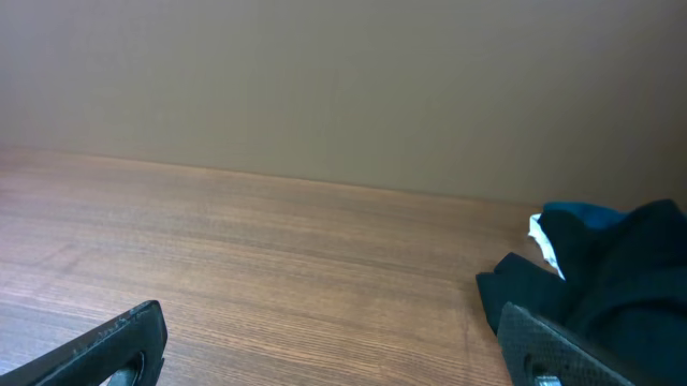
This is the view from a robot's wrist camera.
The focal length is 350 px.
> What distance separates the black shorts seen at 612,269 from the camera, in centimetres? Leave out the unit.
35.8
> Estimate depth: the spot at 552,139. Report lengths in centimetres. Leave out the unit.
53.1
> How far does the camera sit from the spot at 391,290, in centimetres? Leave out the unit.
38.7
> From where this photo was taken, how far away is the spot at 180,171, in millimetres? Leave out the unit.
662
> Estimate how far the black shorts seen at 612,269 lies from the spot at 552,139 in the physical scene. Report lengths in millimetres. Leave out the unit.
240
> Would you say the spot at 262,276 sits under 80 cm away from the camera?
Yes.
